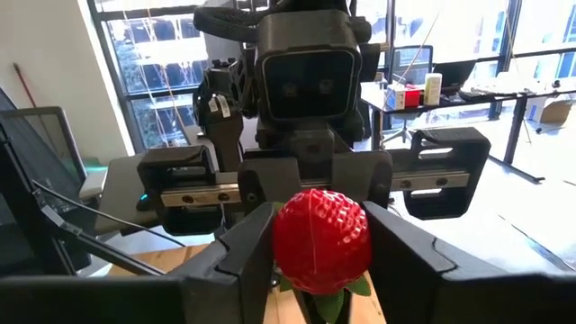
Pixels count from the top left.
The span of the red strawberry from edge to edge is 2.9 cm.
In this image, the depth of the red strawberry is roughly 8.0 cm.
